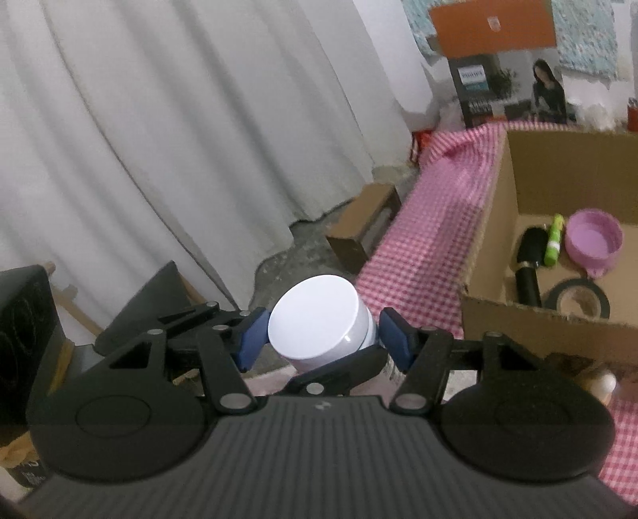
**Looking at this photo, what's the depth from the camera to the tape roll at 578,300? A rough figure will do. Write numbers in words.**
nineteen centimetres

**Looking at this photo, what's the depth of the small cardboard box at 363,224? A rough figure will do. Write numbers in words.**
ninety-five centimetres

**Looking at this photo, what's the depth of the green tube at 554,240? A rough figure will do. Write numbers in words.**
twenty-five centimetres

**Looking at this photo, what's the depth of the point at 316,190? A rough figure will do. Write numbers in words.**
one hundred forty-seven centimetres

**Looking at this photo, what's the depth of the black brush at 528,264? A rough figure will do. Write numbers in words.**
twenty-five centimetres

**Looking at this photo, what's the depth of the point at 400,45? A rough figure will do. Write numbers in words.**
one hundred thirty-one centimetres

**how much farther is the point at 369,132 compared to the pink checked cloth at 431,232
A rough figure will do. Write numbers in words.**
one hundred thirteen centimetres

